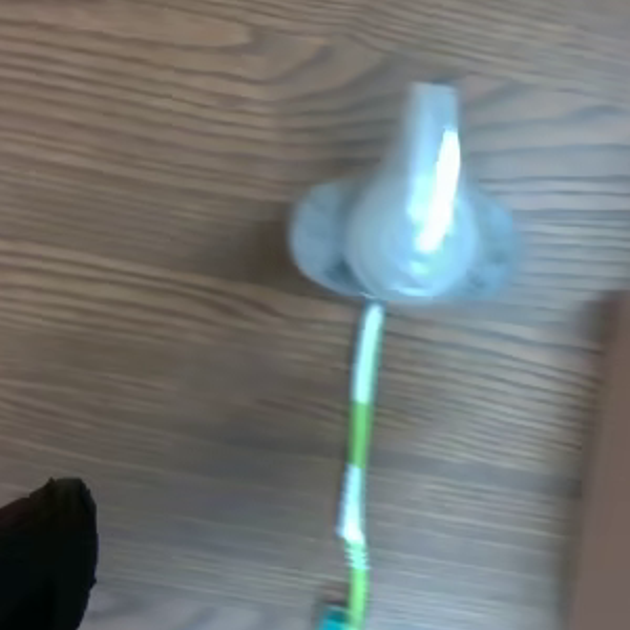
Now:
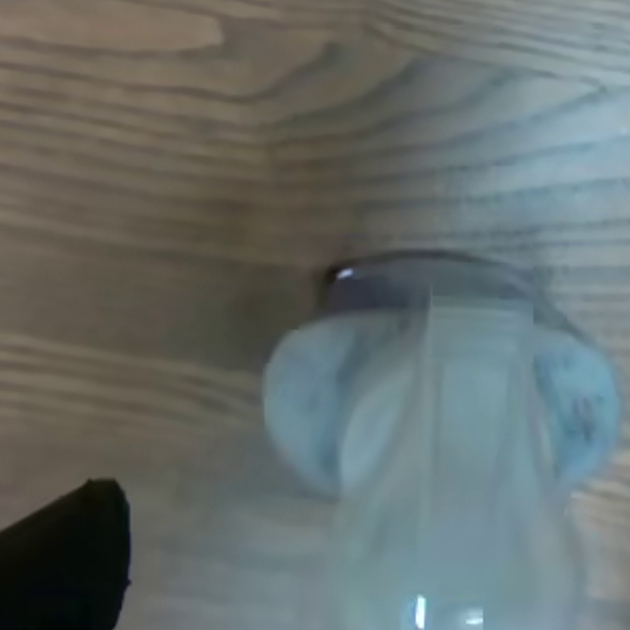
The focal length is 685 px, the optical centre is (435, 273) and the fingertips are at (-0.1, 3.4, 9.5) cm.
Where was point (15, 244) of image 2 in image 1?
[81, 182]
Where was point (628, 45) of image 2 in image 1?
[532, 56]
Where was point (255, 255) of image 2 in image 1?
[261, 194]
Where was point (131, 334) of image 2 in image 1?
[164, 253]
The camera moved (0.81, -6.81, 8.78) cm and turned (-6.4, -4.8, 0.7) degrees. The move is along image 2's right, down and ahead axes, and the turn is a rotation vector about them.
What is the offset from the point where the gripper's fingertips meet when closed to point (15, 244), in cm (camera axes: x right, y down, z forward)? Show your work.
Match in image 1: (81, 182)
Lens distortion: small
Without the rotation = (81, 182) rotated by (6.4, 4.8, -0.7) degrees = (143, 112)
Shift in y = 112 − 244 = -132 px
Pixels from centre = 112 − 273 = -161 px
Depth = (focal length × move down − pixels from centre × move ahead) ÷ shift = (685 × (-6.81) − (-161) × 8.78) ÷ (-132) = (-4664.85 − (-1413.58)) ÷ (-132) = -3251.27 ÷ (-132) = 24.6 cm
Right of the camera ≈ -15.3 cm
Down from the camera ≈ -1.0 cm
From the fingertips = (right, down, depth) − fingertips = (-15.3, -1.0, 24.6) − (-0.1, 3.4, 9.5) = (-15.2, -4.4, 15.1) cm
Would closing now pinch that exact spot? no
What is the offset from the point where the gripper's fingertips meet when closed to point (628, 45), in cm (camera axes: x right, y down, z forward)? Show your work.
Match in image 1: (532, 56)
Lens distortion: small
Without the rotation = (532, 56) rotated by (6.4, 4.8, -0.7) degrees = (594, -38)
Shift in y = -38 − 45 = -83 px
Pixels from centre = -38 − 273 = -311 px
Depth = (focal length × move down − pixels from centre × move ahead) ÷ shift = (685 × (-6.81) − (-311) × 8.78) ÷ (-83) = (-4664.85 − (-2730.58)) ÷ (-83) = -1934.27 ÷ (-83) = 23.3 cm
Right of the camera = (x − centre x) × depth ÷ focal length = (628 − 435) × 23.3 ÷ 685 = 6.6 cm
Down from the camera = (y − centre y) × depth ÷ focal length = (45 − 273) × 23.3 ÷ 685 = -7.8 cm
From the fingertips = (right, down, depth) − fingertips = (6.6, -7.8, 23.3) − (-0.1, 3.4, 9.5) = (6.7, -11.2, 13.8) cm
Would closing now pinch that exact spot? no
